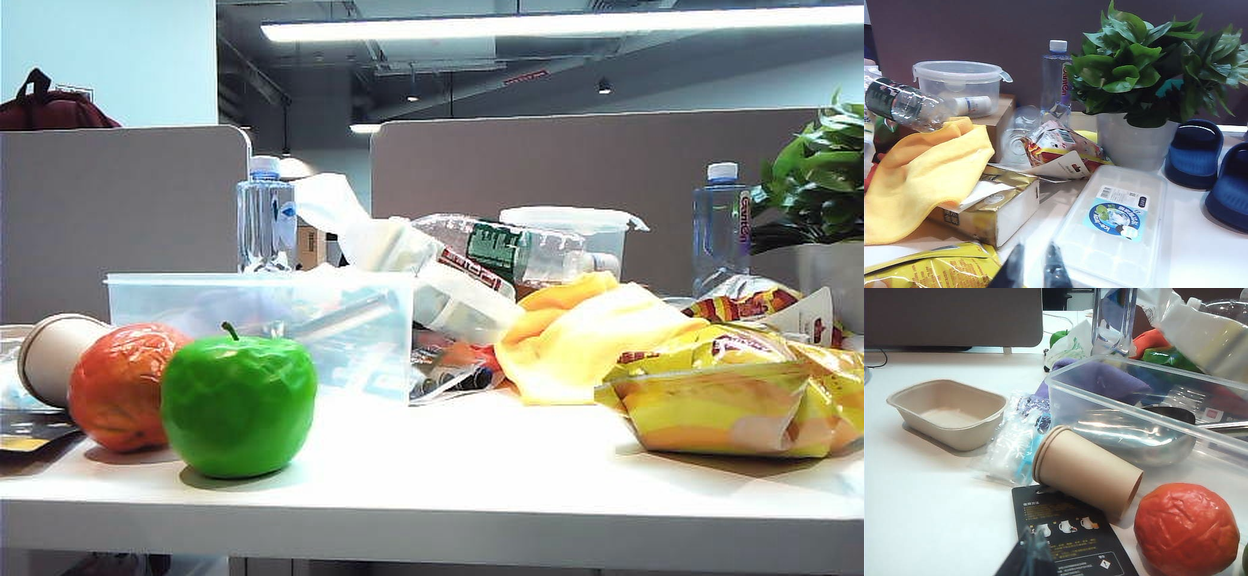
> Where is the yellow cloth located at (923, 173) left-right relative to the gripper fingers, and how far (m)? Tell me briefly.
0.184 m left.
> how far do I still have to push forward to be even with the yellow cloth located at (923, 173)
(Unit: m) Tell me briefly.
0.236 m in the pointing direction.
